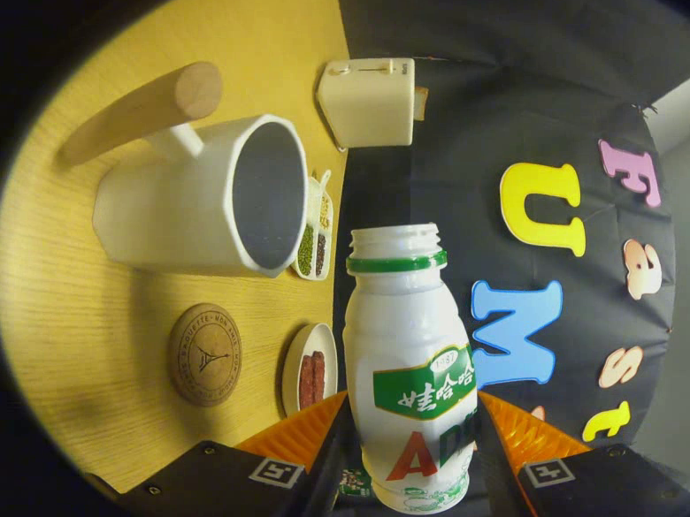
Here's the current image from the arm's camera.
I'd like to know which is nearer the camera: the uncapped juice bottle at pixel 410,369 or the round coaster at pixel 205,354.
The uncapped juice bottle.

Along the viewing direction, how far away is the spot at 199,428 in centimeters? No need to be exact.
16 centimetres.

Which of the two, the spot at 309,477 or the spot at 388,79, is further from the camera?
The spot at 388,79.

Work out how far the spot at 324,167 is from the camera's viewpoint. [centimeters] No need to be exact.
49 centimetres.

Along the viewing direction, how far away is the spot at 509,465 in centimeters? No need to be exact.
6 centimetres.

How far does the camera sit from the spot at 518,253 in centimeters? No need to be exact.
63 centimetres.

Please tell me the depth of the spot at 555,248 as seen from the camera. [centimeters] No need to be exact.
61 centimetres.

